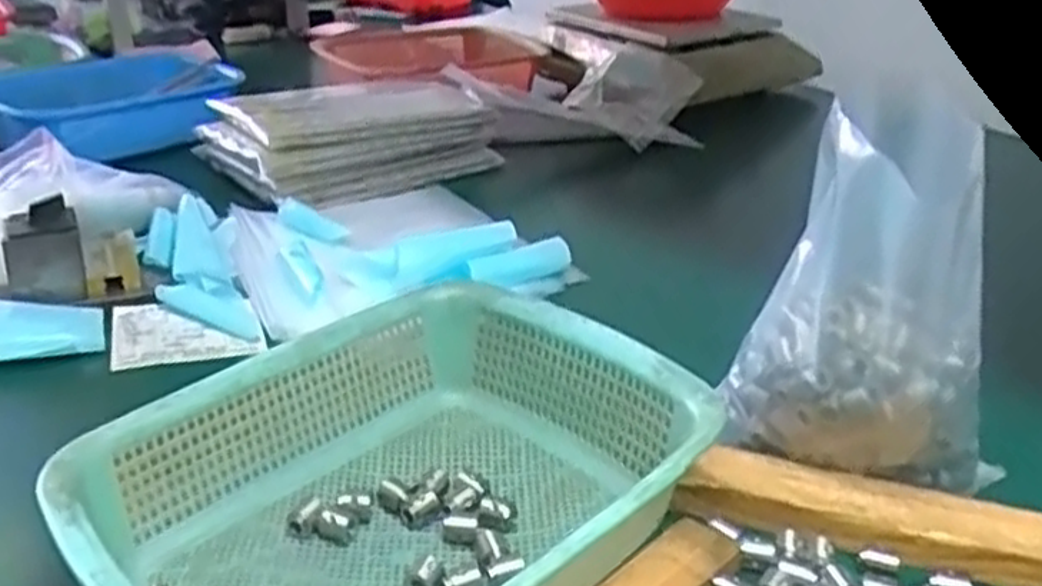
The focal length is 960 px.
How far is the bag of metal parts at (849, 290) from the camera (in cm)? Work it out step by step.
Opposite edges: (869, 93), (869, 476)
True size ≈ 20.1 cm
Size in pixels = 476 - 93 = 383 px
Depth = focal length · true size / size in pixels = 960 · 20.1 / 383 = 50.4 cm
